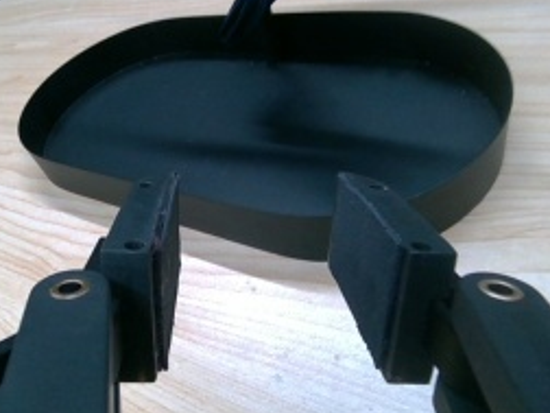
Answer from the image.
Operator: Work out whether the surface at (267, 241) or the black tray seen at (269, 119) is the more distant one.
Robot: The black tray seen at (269, 119).
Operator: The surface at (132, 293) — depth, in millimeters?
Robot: 72 millimeters.
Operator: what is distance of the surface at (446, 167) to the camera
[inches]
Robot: 8.8 inches.
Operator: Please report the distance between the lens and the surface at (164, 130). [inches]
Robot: 11.7 inches.
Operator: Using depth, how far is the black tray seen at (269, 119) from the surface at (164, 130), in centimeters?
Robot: 7.0 centimeters.
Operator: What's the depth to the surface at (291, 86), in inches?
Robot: 11.7 inches.
